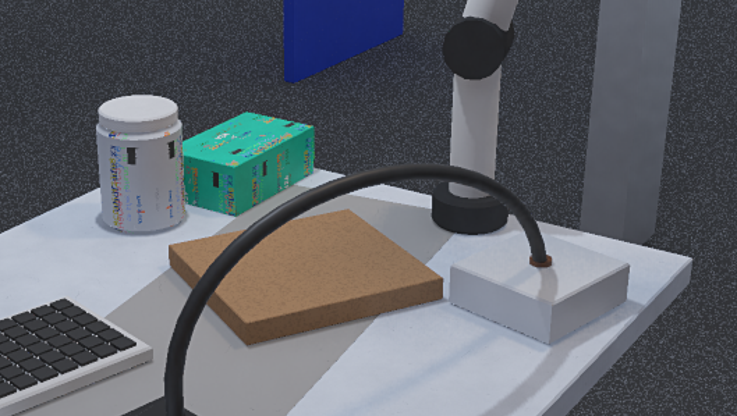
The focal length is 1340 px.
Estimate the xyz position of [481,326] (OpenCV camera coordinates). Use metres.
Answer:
(0.099, 0.104, 1.180)

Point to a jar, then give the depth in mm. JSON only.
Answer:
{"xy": [141, 164], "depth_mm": 1315}

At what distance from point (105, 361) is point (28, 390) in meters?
0.07

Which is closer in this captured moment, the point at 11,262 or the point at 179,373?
the point at 179,373

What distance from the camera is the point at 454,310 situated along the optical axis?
120.6cm

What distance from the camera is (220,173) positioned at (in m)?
1.38

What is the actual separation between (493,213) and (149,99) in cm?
36.7

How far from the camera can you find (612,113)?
2.93 meters

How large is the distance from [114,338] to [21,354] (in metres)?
0.08

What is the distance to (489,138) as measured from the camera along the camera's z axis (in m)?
1.34

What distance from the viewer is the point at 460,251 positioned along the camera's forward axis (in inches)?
52.18

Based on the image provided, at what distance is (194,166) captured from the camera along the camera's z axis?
1400 mm

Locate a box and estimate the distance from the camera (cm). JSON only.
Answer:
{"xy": [308, 276], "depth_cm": 121.5}

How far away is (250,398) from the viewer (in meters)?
1.06

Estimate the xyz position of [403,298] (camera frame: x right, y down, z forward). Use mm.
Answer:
(31, 81, 1203)

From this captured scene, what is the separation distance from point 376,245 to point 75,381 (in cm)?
34.4

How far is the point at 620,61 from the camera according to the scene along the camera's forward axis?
288.4 centimetres
